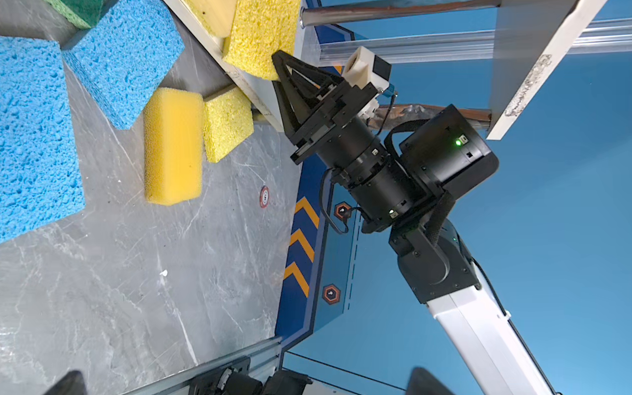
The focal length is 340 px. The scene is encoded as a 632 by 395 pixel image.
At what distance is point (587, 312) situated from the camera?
0.760 metres

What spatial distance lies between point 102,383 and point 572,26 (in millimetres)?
469

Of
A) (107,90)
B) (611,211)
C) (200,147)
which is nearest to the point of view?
(107,90)

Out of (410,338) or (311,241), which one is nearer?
(410,338)

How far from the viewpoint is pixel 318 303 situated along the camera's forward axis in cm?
85.5

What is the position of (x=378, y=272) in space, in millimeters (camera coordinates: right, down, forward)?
(138, 166, 846)

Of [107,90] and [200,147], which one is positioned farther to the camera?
[200,147]

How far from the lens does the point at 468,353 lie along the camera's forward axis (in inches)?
14.95

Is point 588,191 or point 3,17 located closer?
point 3,17

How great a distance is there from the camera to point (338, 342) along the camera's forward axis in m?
0.830

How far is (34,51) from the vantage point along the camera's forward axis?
0.634ft

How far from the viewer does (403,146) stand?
1.176 feet

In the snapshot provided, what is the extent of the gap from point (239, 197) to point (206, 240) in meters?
0.110

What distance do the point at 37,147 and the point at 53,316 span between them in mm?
131

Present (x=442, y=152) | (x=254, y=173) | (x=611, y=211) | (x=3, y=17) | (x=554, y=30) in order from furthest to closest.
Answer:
1. (x=611, y=211)
2. (x=254, y=173)
3. (x=442, y=152)
4. (x=554, y=30)
5. (x=3, y=17)

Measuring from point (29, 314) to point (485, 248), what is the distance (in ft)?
2.708

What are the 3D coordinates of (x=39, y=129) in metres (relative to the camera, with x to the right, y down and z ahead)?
(-0.192, -0.045, 0.201)

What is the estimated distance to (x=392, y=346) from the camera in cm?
80.7

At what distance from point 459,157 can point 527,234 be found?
568mm

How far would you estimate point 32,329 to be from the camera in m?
0.222

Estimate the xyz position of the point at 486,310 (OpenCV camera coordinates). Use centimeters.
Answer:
(15.7, 10.1, 36.3)

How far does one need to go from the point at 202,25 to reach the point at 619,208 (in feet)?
2.798

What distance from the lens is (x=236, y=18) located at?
0.321m
